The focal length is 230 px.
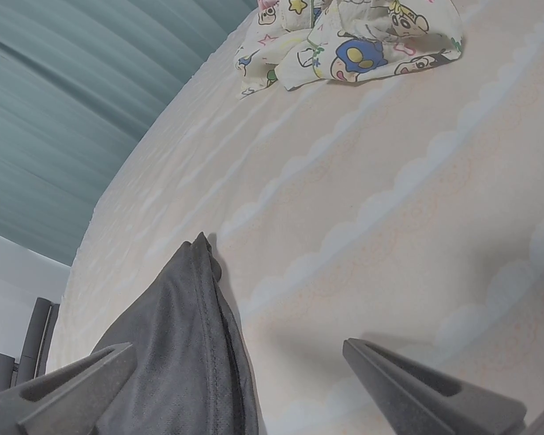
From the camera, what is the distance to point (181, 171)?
0.36 meters

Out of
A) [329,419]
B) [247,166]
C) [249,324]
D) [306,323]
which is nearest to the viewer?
[329,419]

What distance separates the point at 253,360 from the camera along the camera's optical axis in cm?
12.8

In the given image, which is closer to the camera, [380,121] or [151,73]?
[380,121]

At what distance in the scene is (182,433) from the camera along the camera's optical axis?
0.339ft

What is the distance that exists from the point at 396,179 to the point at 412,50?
127mm

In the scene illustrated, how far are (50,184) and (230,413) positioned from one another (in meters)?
2.14

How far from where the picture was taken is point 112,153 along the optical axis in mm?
1373

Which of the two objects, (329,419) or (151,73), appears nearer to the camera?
(329,419)

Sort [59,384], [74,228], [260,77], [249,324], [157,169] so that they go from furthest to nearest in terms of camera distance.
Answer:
1. [74,228]
2. [157,169]
3. [260,77]
4. [249,324]
5. [59,384]

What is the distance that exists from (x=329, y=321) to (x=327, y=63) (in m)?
0.21

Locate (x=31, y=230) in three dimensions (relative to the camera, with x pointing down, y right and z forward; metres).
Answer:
(0.083, -2.243, 1.428)

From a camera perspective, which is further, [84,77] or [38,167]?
[38,167]

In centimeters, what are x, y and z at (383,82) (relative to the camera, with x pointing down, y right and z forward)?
(-11.3, 9.7, 17.2)

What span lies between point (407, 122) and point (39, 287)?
271.8 cm

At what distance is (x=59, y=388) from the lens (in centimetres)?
3.6

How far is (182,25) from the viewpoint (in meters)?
1.05

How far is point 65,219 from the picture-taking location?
1.54 metres

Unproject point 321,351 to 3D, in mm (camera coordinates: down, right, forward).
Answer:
(69, 28, 109)

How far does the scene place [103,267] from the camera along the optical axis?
0.43m

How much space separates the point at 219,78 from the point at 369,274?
1.940 feet

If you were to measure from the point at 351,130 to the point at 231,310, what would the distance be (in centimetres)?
16.3

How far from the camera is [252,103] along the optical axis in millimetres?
312
